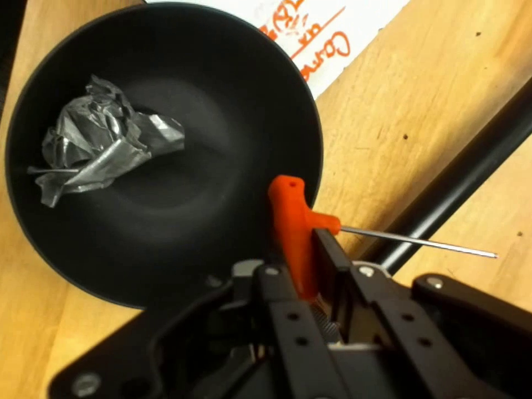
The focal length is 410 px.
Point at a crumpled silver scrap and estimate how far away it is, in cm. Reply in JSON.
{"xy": [98, 142], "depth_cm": 23.4}
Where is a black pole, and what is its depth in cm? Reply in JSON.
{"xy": [481, 158], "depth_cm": 30.5}
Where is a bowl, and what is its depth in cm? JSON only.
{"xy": [198, 172], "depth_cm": 28.9}
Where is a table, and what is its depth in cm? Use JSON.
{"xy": [10, 321], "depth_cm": 29.7}
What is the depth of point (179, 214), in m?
0.292
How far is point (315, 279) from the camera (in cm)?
15.9
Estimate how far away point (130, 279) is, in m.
0.253
